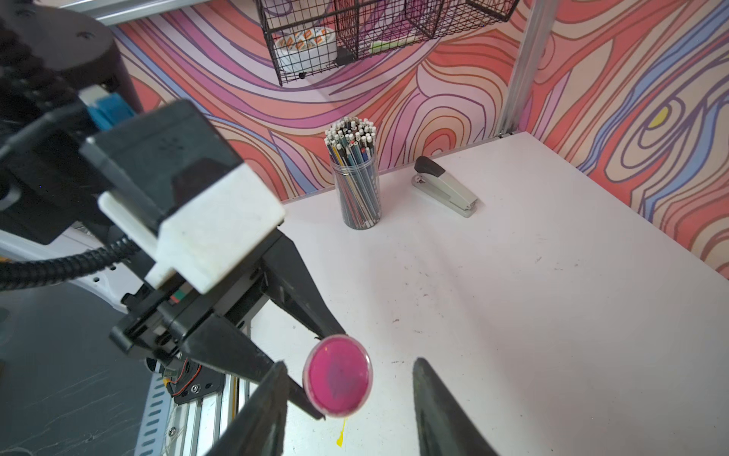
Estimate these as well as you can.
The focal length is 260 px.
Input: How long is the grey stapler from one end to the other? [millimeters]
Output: About 144 mm
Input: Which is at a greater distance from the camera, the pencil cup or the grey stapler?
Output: The grey stapler
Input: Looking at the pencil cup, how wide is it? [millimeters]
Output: About 76 mm
